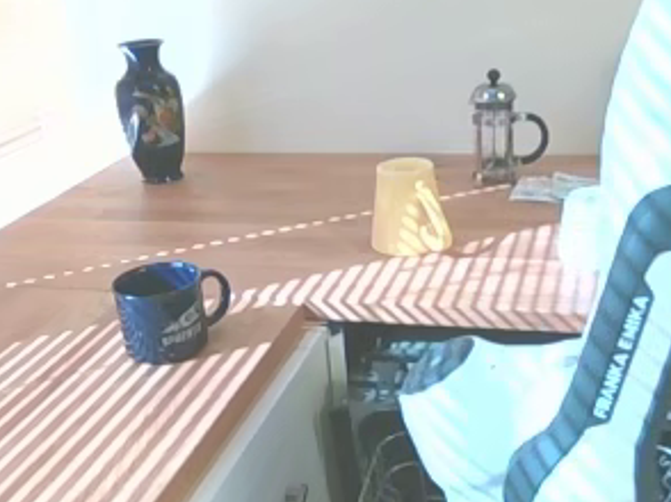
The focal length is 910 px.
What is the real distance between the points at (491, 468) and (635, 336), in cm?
18.5
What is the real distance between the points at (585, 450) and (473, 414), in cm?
11.6
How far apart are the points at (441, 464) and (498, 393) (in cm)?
7.0
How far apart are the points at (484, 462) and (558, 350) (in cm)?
10.1
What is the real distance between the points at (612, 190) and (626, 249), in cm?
4.6
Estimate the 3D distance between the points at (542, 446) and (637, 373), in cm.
7.9
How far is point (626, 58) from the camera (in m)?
0.568
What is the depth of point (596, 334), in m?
0.557
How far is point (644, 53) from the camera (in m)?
0.548
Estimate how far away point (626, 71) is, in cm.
57.0
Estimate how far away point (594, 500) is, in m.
0.572
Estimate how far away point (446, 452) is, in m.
0.682
